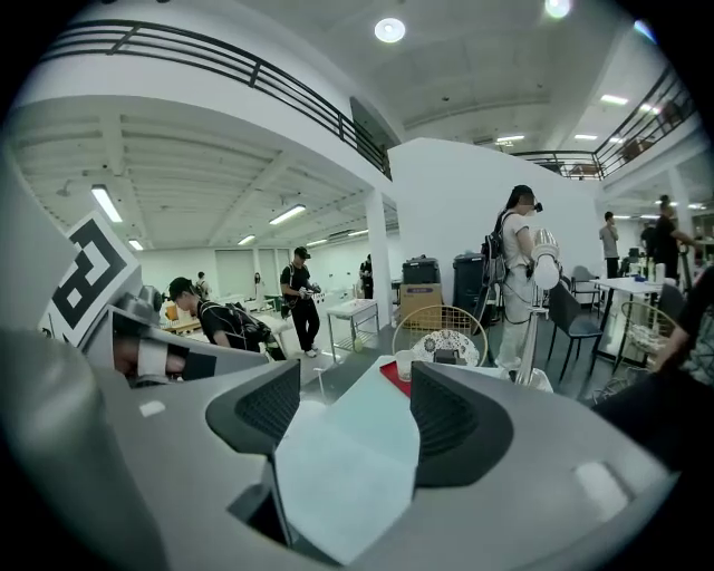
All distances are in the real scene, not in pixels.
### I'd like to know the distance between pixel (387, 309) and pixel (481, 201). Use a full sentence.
The 3D distance between pixel (387, 309) and pixel (481, 201) comes to 244.2 centimeters.

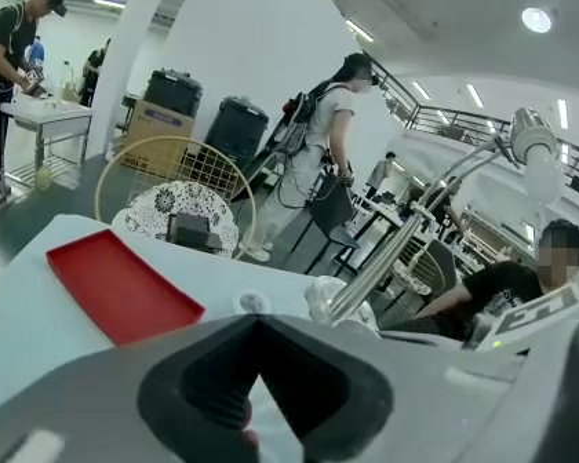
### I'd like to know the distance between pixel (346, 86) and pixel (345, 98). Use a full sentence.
The 3D distance between pixel (346, 86) and pixel (345, 98) comes to 13.4 centimeters.

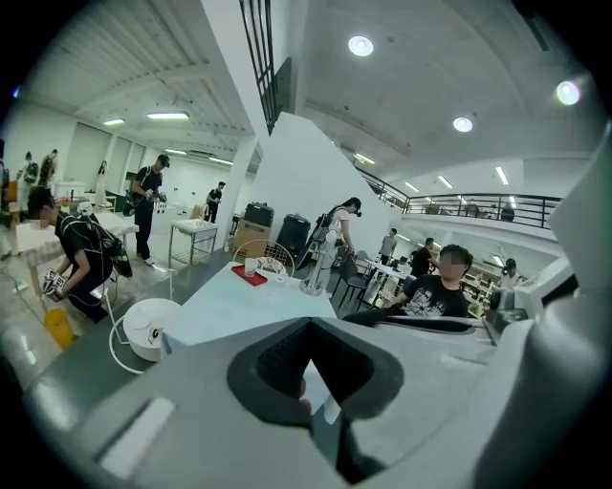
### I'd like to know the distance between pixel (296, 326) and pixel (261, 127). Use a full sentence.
The 3D distance between pixel (296, 326) and pixel (261, 127) comes to 340.9 centimeters.

